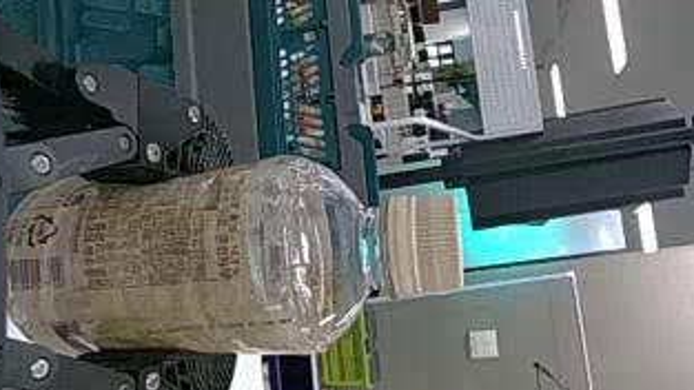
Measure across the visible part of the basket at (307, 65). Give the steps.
Actual size ≈ 9.3 cm
Opposite edges: (256, 88), (331, 82)
Size in the image = √((331 - 256)² + (88 - 82)²) = 75 px
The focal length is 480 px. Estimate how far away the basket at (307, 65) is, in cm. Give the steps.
Depth = focal length × actual size / size in the image = 480 × 9.3 / 75 = 59.5 cm
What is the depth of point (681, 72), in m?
3.195
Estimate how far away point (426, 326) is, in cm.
226.5
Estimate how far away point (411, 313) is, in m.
2.283
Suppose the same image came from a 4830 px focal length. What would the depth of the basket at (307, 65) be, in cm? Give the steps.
Depth = focal length × actual size / size in the image = 4830 × 9.3 / 75 = 598.9 cm
